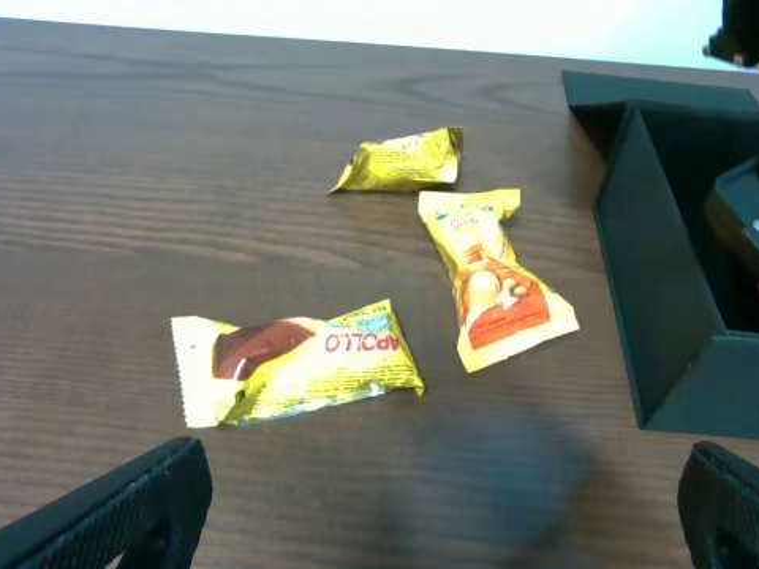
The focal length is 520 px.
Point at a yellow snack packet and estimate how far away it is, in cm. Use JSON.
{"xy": [411, 163], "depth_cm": 35.9}
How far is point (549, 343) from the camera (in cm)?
28.6
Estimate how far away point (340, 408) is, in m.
0.250
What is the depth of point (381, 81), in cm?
49.9
